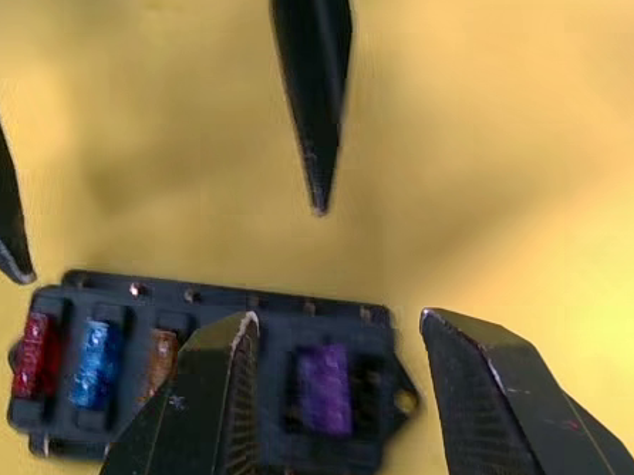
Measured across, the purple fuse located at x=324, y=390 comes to 12 mm.
